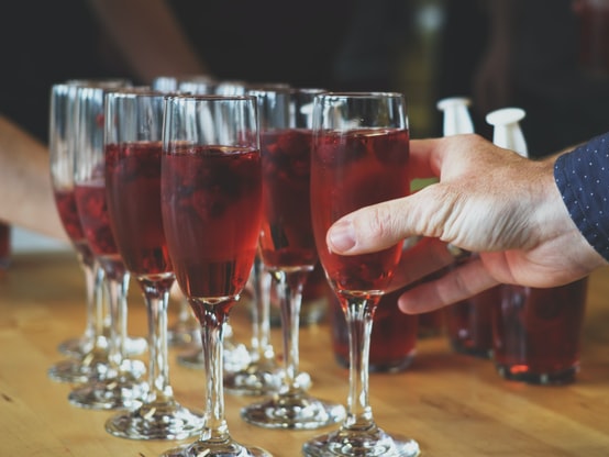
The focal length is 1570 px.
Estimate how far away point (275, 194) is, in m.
0.956
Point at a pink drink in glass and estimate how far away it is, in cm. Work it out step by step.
Pixel: (212, 220)
Opposite edges: (203, 316), (212, 147)
Size in pixels = √((212 - 203)² + (316 - 147)²) = 169 px
True size ≈ 9.1 cm
Depth = focal length × true size / size in pixels = 1570 × 9.1 / 169 = 84.5 cm
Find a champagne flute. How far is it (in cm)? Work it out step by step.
Pixel: (144, 252)
Opposite edges: (128, 93), (161, 436)
Size in pixels = √((161 - 128)² + (436 - 93)²) = 345 px
True size ≈ 20.1 cm
Depth = focal length × true size / size in pixels = 1570 × 20.1 / 345 = 91.5 cm
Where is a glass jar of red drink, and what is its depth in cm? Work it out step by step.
Pixel: (539, 333)
Opposite edges: (519, 380), (561, 286)
Size in pixels = √((561 - 519)² + (380 - 286)²) = 103 px
True size ≈ 6.6 cm
Depth = focal length × true size / size in pixels = 1570 × 6.6 / 103 = 100.6 cm
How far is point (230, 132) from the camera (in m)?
0.834
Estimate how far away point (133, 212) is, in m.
0.912
